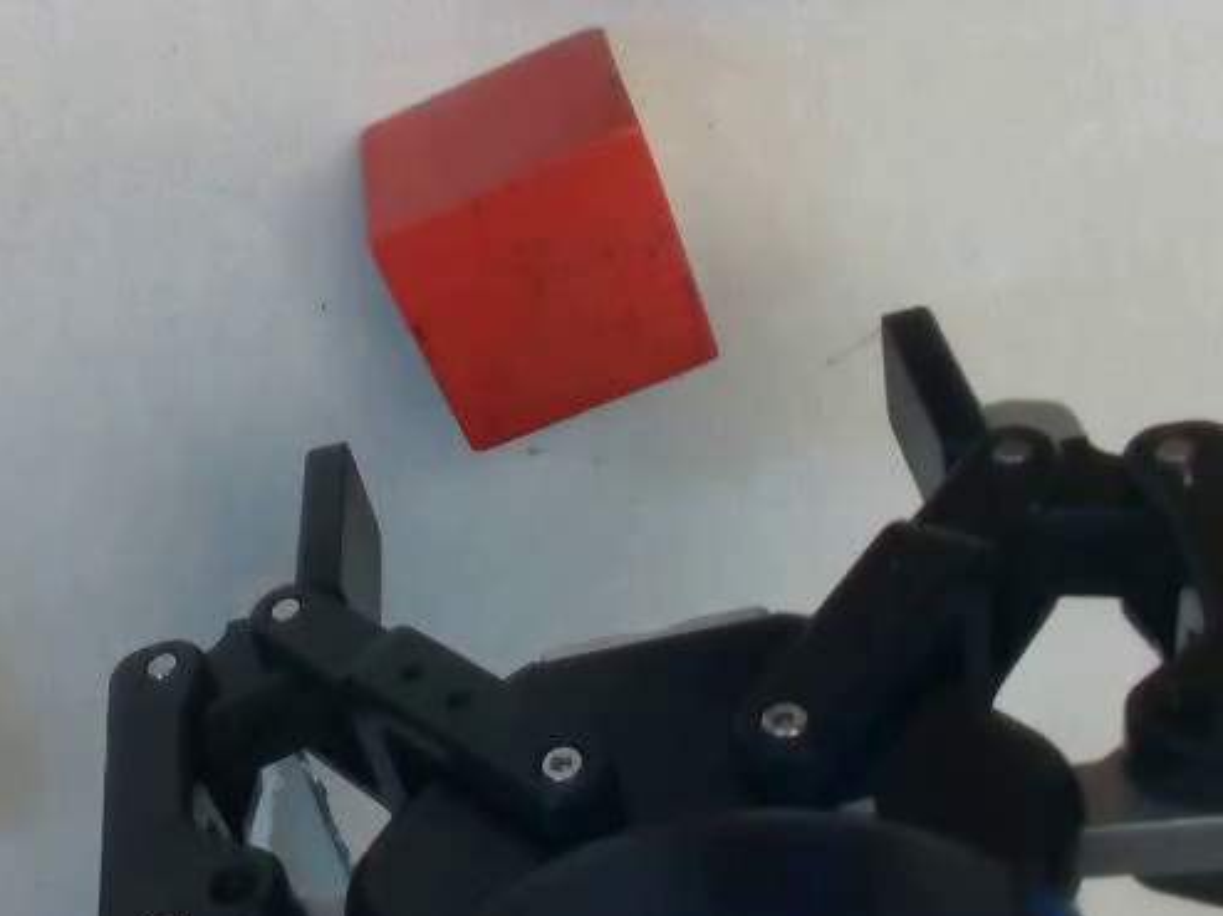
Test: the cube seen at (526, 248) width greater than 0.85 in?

yes

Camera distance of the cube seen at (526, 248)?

roughly 10.1 in

